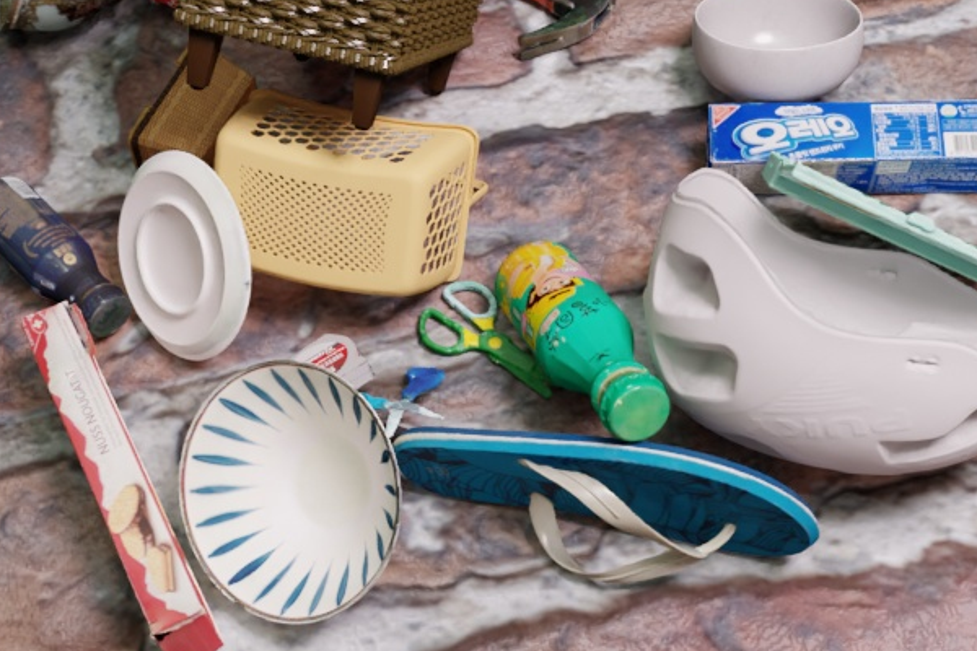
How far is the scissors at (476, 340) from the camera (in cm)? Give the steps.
Edges: (416, 333), (552, 388)
Real size across the line of sight ≈ 11.0 cm
Apparent size = √((552 - 416)² + (388 - 333)²) = 147 px
Focal length ≈ 1490 px
Depth = focal length · real size / apparent size = 1490 · 11.0 / 147 = 111.5 cm
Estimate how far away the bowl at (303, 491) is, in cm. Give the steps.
Edges: (290, 360), (290, 624)
Real size across the line of sight ≈ 18.1 cm
Apparent size = 624 - 360 = 264 px
Depth = focal length · real size / apparent size = 1490 · 18.1 / 264 = 102.2 cm
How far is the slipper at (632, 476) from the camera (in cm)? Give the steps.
Edges: (395, 438), (818, 524)
Real size across the line of sight ≈ 28.8 cm
Apparent size = √((818 - 395)² + (524 - 438)²) = 432 px
Depth = focal length · real size / apparent size = 1490 · 28.8 / 432 = 99.3 cm
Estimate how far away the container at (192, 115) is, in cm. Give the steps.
Edges: (136, 164), (252, 76)
Real size across the line of sight ≈ 11.9 cm
Apparent size = √((252 - 136)² + (164 - 76)²) = 146 px
Depth = focal length · real size / apparent size = 1490 · 11.9 / 146 = 121.4 cm
